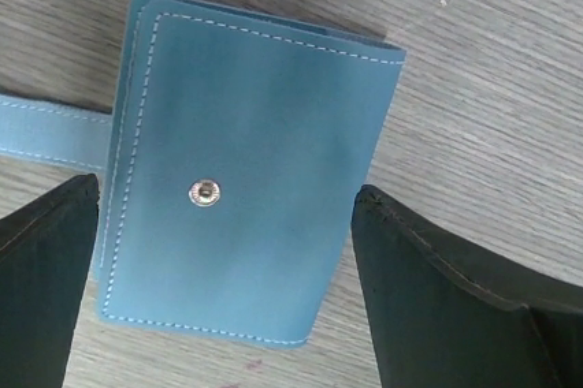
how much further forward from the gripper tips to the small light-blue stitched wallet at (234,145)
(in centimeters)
Roughly 1.0 cm.
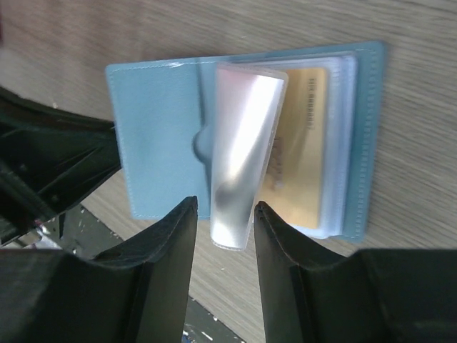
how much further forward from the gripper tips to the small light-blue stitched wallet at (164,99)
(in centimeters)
Roughly 5.6 cm.
